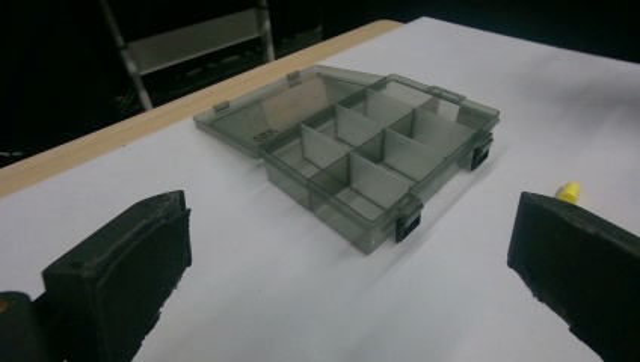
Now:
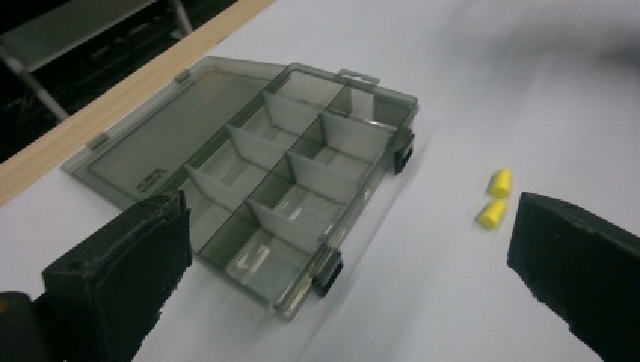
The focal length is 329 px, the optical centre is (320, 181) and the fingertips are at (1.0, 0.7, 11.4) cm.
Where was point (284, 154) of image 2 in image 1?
[382, 130]
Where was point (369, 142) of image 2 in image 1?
[452, 138]
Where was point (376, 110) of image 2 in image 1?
[459, 119]
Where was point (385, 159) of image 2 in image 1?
[466, 150]
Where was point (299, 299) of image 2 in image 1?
[380, 237]
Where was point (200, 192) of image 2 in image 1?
[301, 152]
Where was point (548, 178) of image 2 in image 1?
[613, 195]
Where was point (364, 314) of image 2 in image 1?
[434, 263]
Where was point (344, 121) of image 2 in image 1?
[435, 117]
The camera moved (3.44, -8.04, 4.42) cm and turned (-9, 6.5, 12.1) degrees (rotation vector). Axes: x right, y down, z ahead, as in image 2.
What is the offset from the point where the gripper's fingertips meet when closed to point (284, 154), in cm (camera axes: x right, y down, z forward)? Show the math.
In image 1: (382, 130)
Lens distortion: small
With the camera's turn undone = (382, 130) rotated by (9, -6.5, -12.1) degrees = (328, 68)
Shift in y = 68 - 154 = -86 px
Pixels from centre = 68 - 181 = -113 px
Depth = (focal length * move down - pixels from centre * move ahead) / shift = (329 * (-8.04) - (-113) * 4.42) / (-86) = (-2645.16 - (-499.46)) / (-86) = -2145.7 / (-86) = 24.9 cm
Right of the camera = (x - centre x) * depth / focal length = (284 - 320) * 24.9 / 329 = -2.7 cm
Down from the camera = (y - centre y) * depth / focal length = (154 - 181) * 24.9 / 329 = -2.0 cm
Offset = (right, down, depth) - fingertips = (-2.7, -2.0, 24.9) - (1.0, 0.7, 11.4) = (-3.7, -2.7, 13.5) cm
Between the fingers? no
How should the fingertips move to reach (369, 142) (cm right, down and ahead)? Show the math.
In image 1: (452, 138)
Lens distortion: small
With the camera's turn undone = (452, 138) rotated by (9, -6.5, -12.1) degrees = (398, 64)
Shift in y = 64 - 142 = -78 px
Pixels from centre = 64 - 181 = -117 px
Depth = (focal length * move down - pixels from centre * move ahead) / shift = (329 * (-8.04) - (-117) * 4.42) / (-78) = (-2645.16 - (-517.14)) / (-78) = -2128.02 / (-78) = 27.3 cm
Right of the camera = (x - centre x) * depth / focal length = (369 - 320) * 27.3 / 329 = 4.1 cm
Down from the camera = (y - centre y) * depth / focal length = (142 - 181) * 27.3 / 329 = -3.2 cm
Offset = (right, down, depth) - fingertips = (4.1, -3.2, 27.3) - (1.0, 0.7, 11.4) = (3.1, -3.9, 15.9) cm
Between the fingers? no
